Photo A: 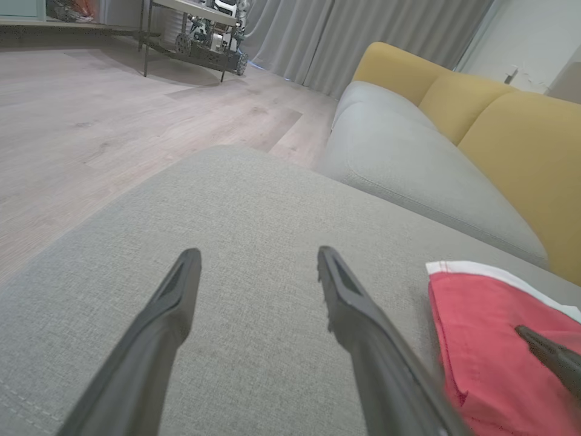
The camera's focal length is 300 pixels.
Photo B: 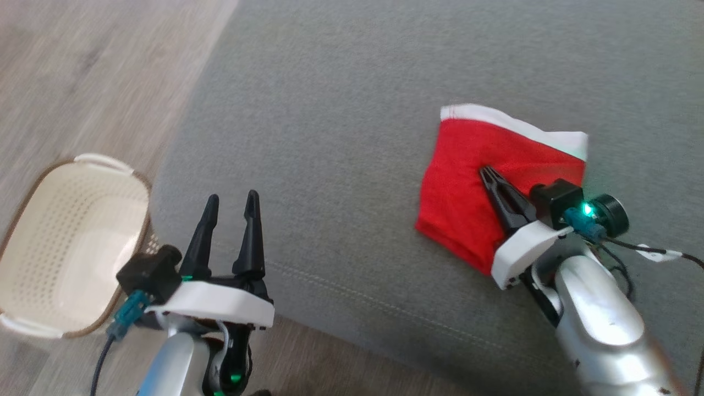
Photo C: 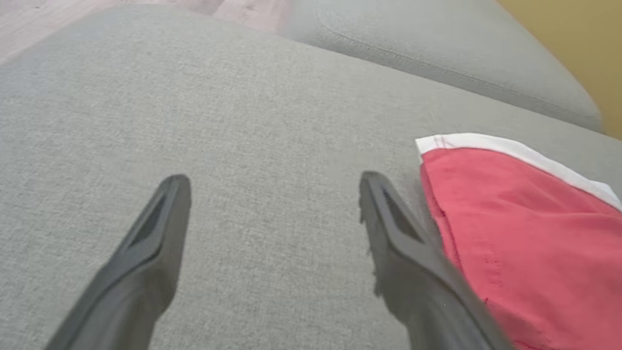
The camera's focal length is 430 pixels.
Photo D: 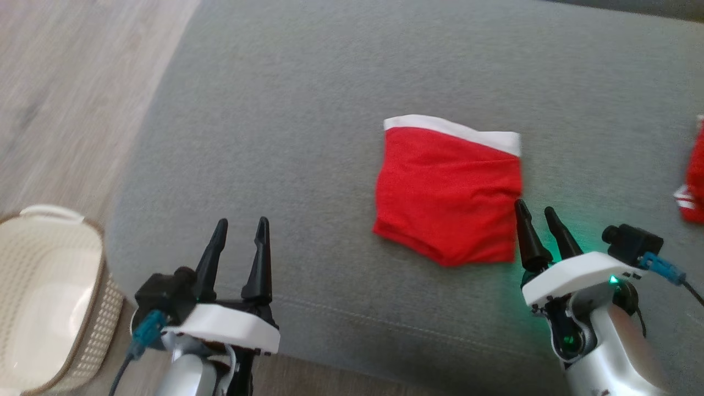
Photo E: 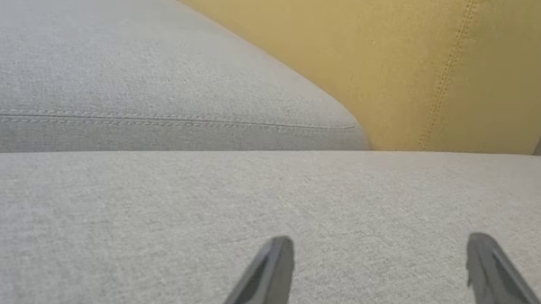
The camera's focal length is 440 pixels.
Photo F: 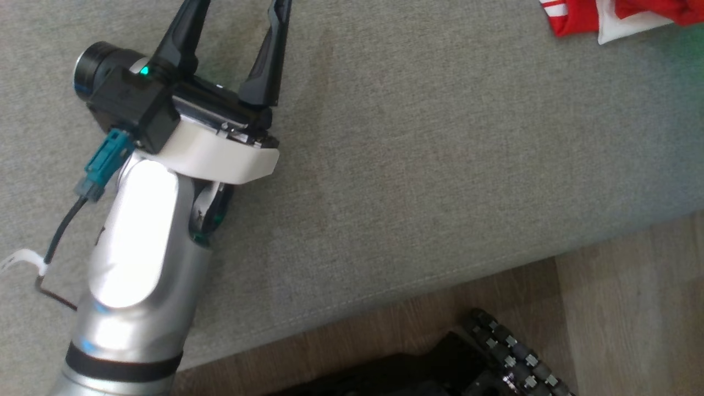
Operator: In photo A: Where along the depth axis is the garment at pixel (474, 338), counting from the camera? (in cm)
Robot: ~24.0 cm
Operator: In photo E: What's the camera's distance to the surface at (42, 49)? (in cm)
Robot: ~48.7 cm
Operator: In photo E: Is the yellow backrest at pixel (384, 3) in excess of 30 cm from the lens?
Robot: yes
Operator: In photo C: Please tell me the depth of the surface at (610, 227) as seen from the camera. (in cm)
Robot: ~28.9 cm
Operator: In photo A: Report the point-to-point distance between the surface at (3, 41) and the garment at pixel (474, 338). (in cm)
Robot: ~248.2 cm
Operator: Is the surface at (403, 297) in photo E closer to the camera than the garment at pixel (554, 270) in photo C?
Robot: yes
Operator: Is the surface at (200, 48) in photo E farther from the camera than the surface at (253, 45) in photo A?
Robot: no
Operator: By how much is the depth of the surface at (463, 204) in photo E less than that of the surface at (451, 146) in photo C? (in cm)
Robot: 4.7 cm
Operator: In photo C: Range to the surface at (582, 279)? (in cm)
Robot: ~23.6 cm
